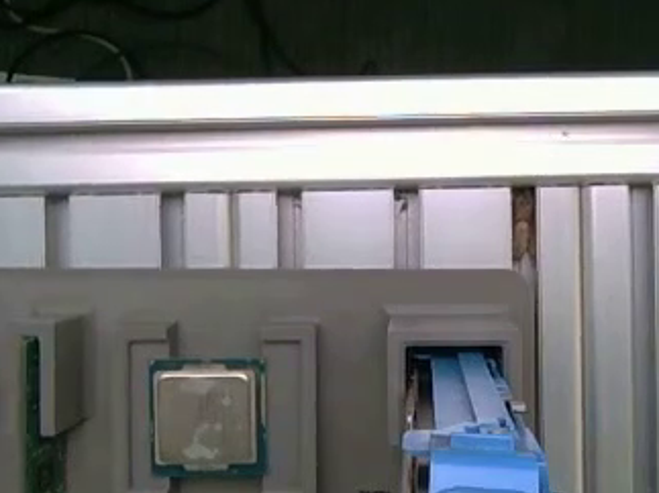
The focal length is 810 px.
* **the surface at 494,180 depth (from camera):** 275 mm
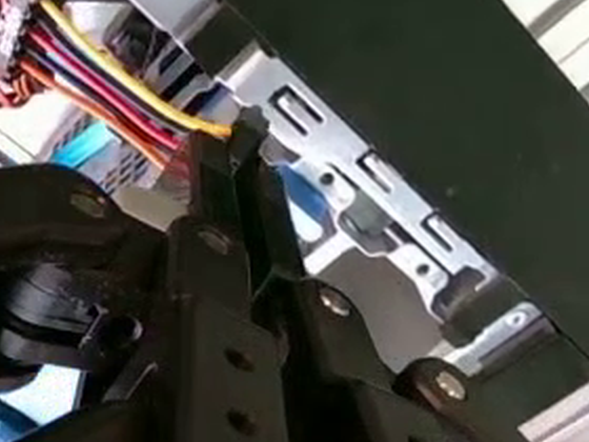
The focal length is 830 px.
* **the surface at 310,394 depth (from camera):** 112 mm
